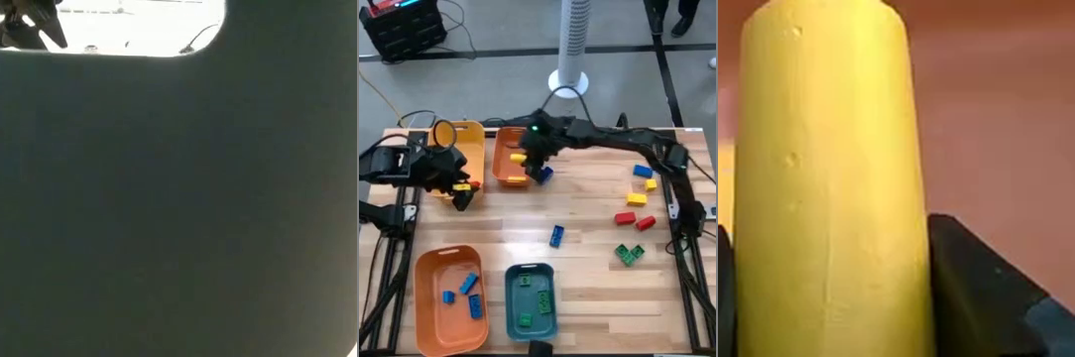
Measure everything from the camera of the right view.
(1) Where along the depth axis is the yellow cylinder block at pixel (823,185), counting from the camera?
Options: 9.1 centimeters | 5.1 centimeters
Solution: 9.1 centimeters
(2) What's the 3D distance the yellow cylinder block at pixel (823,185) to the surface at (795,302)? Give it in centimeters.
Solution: 1.7 centimeters
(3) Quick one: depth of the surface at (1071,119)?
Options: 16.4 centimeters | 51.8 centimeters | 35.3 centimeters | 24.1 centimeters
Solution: 24.1 centimeters
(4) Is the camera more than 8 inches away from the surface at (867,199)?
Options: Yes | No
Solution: No
